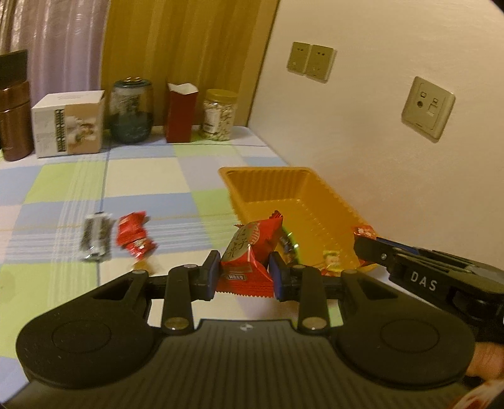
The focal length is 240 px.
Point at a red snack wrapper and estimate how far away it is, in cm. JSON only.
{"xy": [245, 276], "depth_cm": 13.9}
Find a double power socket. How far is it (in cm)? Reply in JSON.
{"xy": [308, 60], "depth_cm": 51.7}
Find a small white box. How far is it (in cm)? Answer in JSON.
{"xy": [67, 121], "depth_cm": 41.0}
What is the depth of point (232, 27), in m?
0.578
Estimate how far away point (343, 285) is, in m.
0.088
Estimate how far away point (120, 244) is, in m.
0.300
